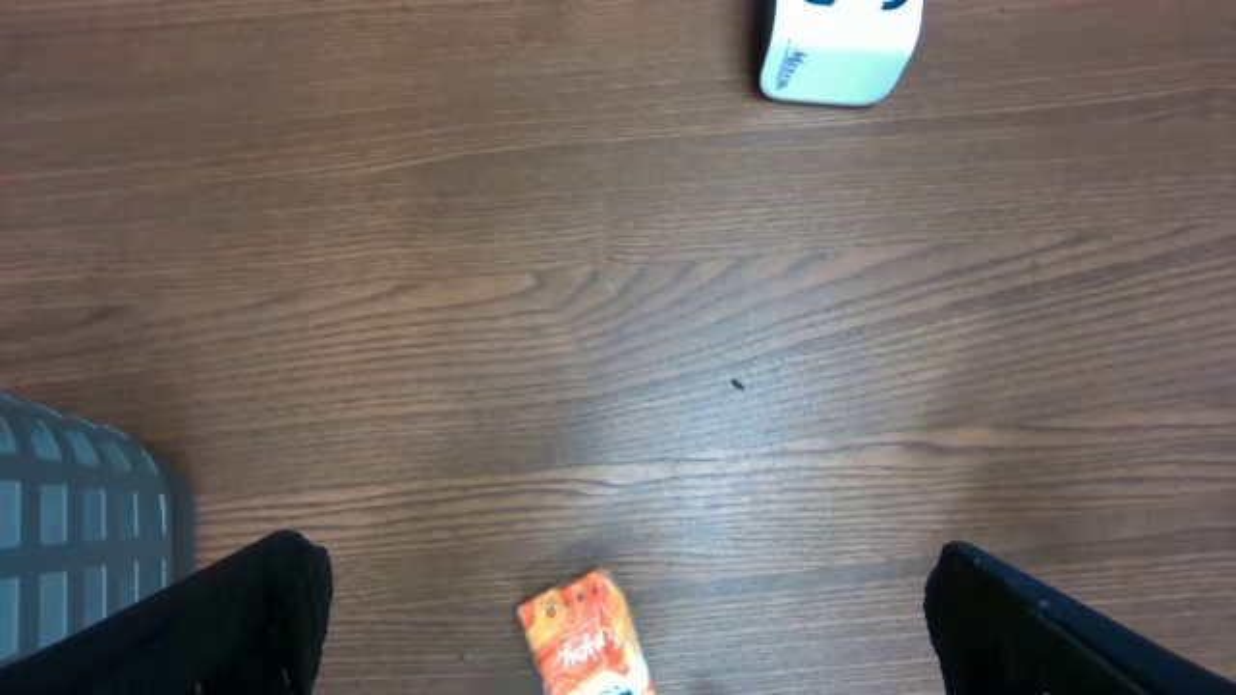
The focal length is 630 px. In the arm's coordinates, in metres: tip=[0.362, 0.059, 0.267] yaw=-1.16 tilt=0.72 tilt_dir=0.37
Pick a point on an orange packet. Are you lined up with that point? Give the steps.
Orange packet: at (576, 620)
Spot straight below the gripper: (604, 532)
Error right in the picture ≈ -0.013 m
Error up in the picture ≈ -0.043 m
Picture right, in the arm's axes = (cos(yaw), sin(yaw)) = (cos(-1.16), sin(-1.16)) = (0.399, -0.917)
Picture up, in the arm's axes = (-sin(yaw), cos(yaw)) = (0.917, 0.399)
Move = error right × picture right + error up × picture up = -0.013 × (0.399, -0.917) + (-0.043) × (0.917, 0.399) = (-0.045, -0.005) m
New position = tip + move = (0.362, 0.059) + (-0.045, -0.005) = (0.317, 0.054) m
Length of the move = √((-0.045)² + (-0.005)²) = 0.045 m
Lined up (within 0.02 m)? 0.045 ≥ 0.02, so no
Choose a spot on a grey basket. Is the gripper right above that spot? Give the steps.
Grey basket: at (97, 504)
Spot straight below the gripper: (604, 532)
Error right in the picture ≈ -0.213 m
Error up in the picture ≈ 0.011 m
Picture right, in the arm's axes = (cos(yaw), sin(yaw)) = (cos(-1.16), sin(-1.16)) = (0.399, -0.917)
Picture up, in the arm's axes = (-sin(yaw), cos(yaw)) = (0.917, 0.399)
Move = error right × picture right + error up × picture up = -0.213 × (0.399, -0.917) + 0.011 × (0.917, 0.399) = (-0.075, 0.200) m
New position = tip + move = (0.362, 0.059) + (-0.075, 0.200) = (0.287, 0.259) m
Length of the move = √((-0.075)² + 0.200²) = 0.214 m
Lined up (within 0.02 m)? 0.214 ≥ 0.02, so no
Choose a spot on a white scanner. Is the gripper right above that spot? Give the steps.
White scanner: at (842, 41)
Spot straight below the gripper: (604, 532)
Error right in the picture ≈ 0.142 m
Error up in the picture ≈ 0.289 m
Picture right, in the arm's axes = (cos(yaw), sin(yaw)) = (cos(-1.16), sin(-1.16)) = (0.399, -0.917)
Picture up, in the arm's axes = (-sin(yaw), cos(yaw)) = (0.917, 0.399)
Move = error right × picture right + error up × picture up = 0.142 × (0.399, -0.917) + 0.289 × (0.917, 0.399) = (0.322, -0.015) m
New position = tip + move = (0.362, 0.059) + (0.322, -0.015) = (0.684, 0.044) m
Length of the move = √(0.322² + (-0.015)²) = 0.322 m
Lined up (within 0.02 m)? 0.322 ≥ 0.02, so no
